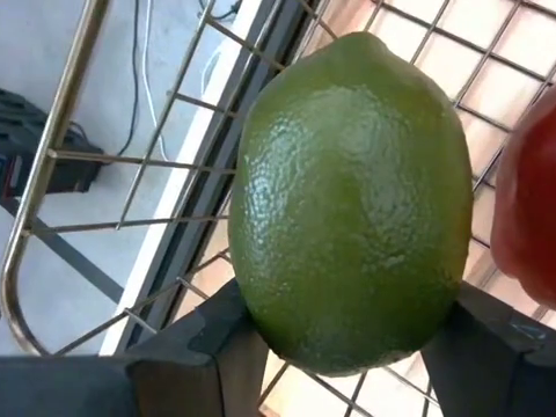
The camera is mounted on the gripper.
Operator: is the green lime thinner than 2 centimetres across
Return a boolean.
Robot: False
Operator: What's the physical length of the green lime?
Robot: 7.1 centimetres
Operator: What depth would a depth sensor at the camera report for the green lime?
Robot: 6.5 centimetres
